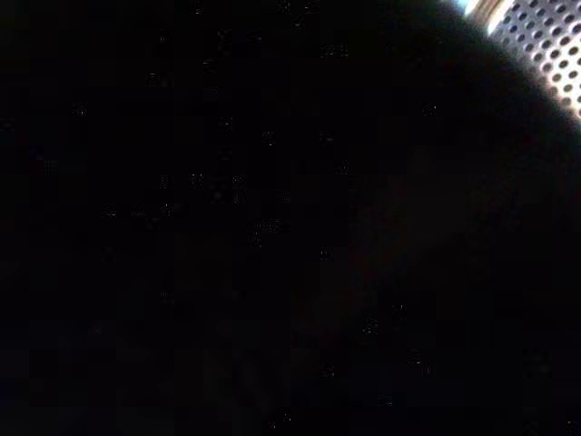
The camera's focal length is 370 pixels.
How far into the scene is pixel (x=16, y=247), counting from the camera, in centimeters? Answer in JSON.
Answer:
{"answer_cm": 9.2}
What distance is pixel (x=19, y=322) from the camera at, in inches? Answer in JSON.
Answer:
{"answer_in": 3.4}
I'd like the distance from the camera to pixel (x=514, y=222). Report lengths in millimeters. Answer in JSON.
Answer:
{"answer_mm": 104}
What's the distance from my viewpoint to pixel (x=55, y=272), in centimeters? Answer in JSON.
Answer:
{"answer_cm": 9.2}
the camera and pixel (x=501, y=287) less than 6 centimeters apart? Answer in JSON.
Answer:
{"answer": false}
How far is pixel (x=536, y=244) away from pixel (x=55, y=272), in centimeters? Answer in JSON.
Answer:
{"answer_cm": 12.7}
